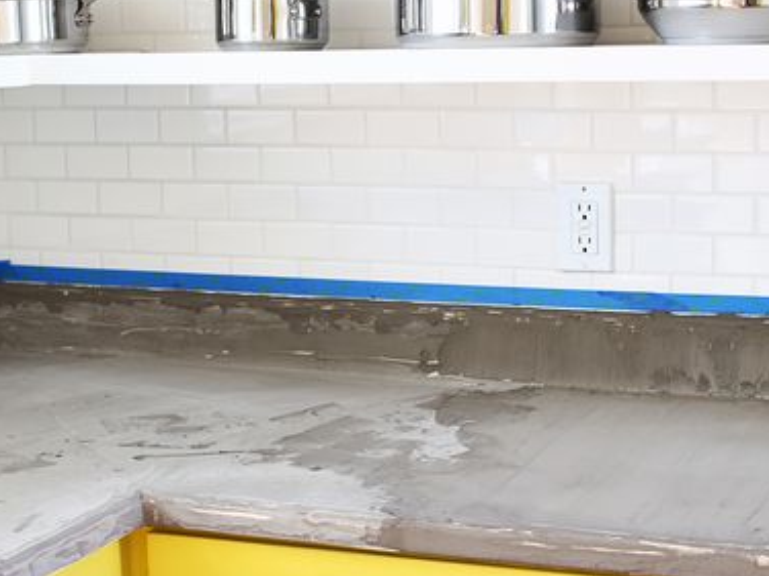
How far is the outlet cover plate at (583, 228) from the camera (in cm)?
276.6
